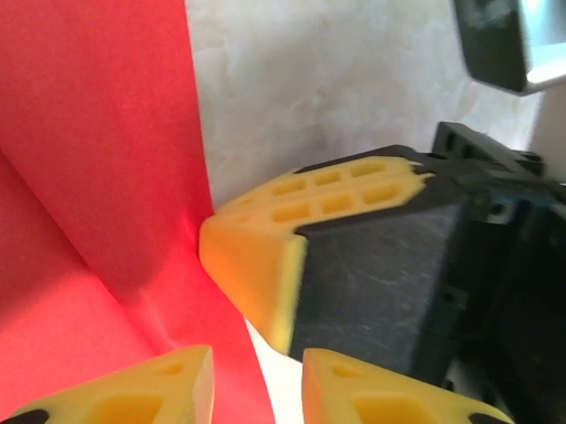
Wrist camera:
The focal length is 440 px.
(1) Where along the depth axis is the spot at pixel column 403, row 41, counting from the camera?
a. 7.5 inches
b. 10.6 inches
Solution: a. 7.5 inches
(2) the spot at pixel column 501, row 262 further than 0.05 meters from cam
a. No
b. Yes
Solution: b. Yes
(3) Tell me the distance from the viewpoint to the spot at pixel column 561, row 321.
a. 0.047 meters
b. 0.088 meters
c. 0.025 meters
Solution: b. 0.088 meters
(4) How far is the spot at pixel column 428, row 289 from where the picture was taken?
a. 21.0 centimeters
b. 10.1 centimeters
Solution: b. 10.1 centimeters
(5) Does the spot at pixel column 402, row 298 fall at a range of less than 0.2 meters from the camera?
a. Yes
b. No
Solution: a. Yes
